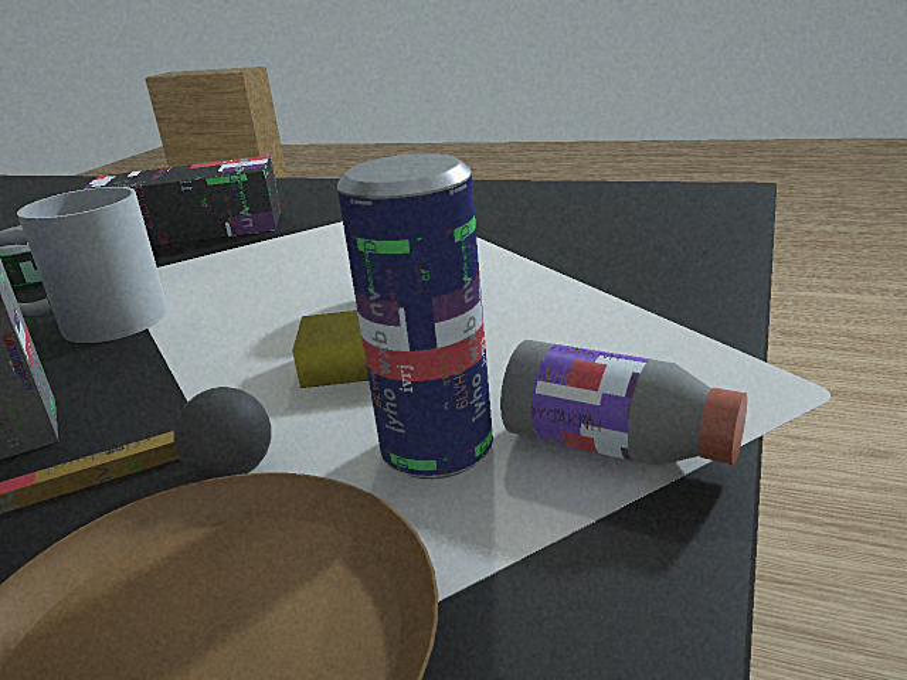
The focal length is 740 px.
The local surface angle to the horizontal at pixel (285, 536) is 0°.
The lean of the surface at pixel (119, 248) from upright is 0°.
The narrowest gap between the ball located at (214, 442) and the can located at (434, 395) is 2 inches.
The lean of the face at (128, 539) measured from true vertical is 54°.
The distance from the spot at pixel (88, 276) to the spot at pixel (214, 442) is 9 inches.
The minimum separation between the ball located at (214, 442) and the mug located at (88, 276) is 7 inches.
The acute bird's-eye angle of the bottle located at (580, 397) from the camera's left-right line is 29°.
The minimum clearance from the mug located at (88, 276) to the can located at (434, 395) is 9 inches.
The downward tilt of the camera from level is 26°.
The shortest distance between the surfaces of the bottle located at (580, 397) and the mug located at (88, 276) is 12 inches.
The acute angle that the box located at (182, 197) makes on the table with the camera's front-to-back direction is 85°.
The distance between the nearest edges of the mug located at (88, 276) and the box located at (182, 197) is 5 inches.
